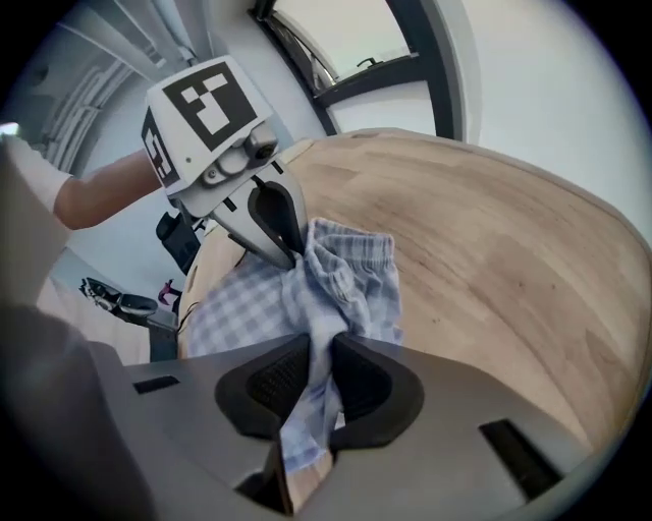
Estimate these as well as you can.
In this picture, how far from the camera is the surface at (242, 177)? Give it in inches. Roughly is fine. Answer in JSON.
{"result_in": 5}
Please identify which of the surface at (379, 335) and the surface at (342, 143) is nearest the camera. Answer in JSON.
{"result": "surface at (379, 335)"}
Give an estimate of the distance between the surface at (233, 199) and the surface at (379, 335). Give it in inches. Roughly is fine. Answer in JSON.
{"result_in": 6}
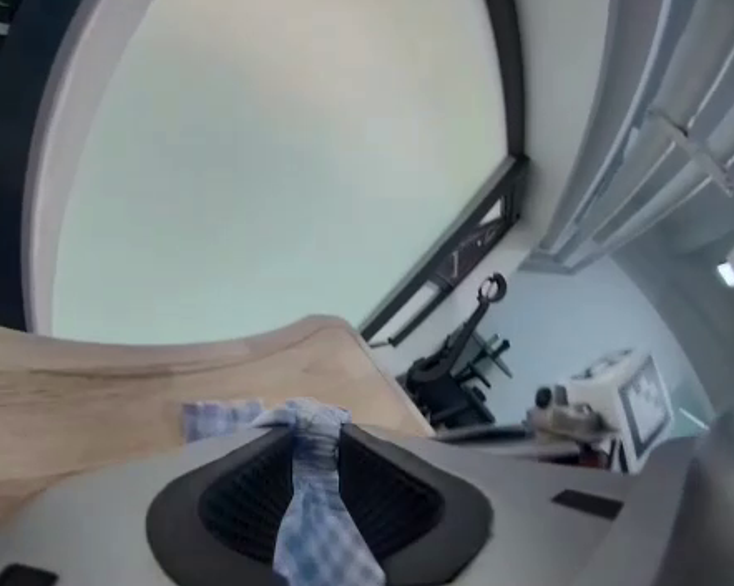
In this picture, how far from the camera is the surface at (515, 186)? Give it in inches. Roughly is fine. Answer in JSON.
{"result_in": 65}
Please identify which of the surface at (331, 195) and the surface at (374, 196) is nearest the camera. Answer in JSON.
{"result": "surface at (331, 195)"}
Give an estimate of the distance between the surface at (515, 186) and the surface at (424, 136). Give it in inches. Roughly is fine. Answer in JSON.
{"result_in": 48}
